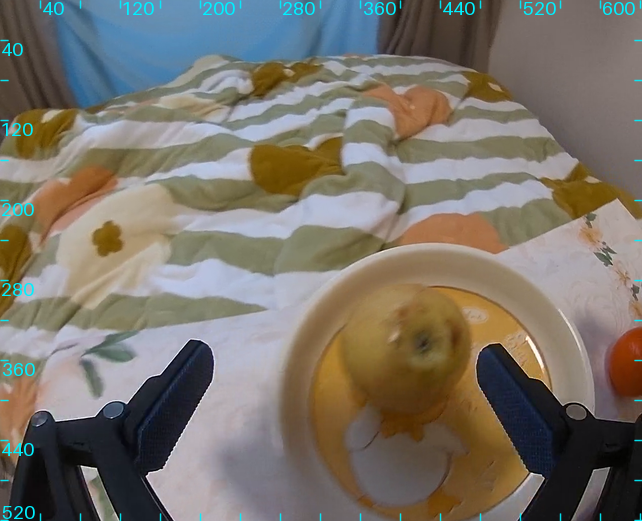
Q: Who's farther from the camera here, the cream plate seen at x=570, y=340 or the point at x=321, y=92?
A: The point at x=321, y=92
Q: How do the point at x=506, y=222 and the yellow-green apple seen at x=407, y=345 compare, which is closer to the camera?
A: The yellow-green apple seen at x=407, y=345
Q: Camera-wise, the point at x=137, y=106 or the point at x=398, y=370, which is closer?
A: The point at x=398, y=370
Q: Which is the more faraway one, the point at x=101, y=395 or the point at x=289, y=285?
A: The point at x=289, y=285
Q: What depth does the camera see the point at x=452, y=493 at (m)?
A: Roughly 0.134 m
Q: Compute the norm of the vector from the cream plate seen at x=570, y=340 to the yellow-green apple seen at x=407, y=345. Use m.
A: Roughly 0.129 m
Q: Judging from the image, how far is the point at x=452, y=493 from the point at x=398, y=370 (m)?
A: Roughly 0.097 m
